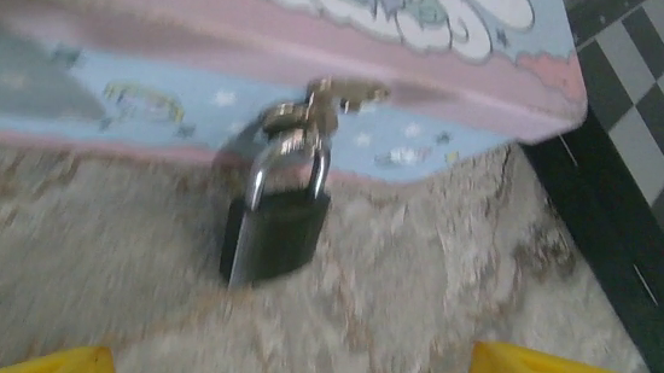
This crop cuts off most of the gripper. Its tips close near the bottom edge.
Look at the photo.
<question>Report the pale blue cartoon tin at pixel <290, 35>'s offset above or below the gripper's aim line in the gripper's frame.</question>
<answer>Up 2.3 inches</answer>
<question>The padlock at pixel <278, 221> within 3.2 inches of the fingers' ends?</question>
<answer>Yes</answer>
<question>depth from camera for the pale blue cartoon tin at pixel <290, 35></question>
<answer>3.7 inches</answer>
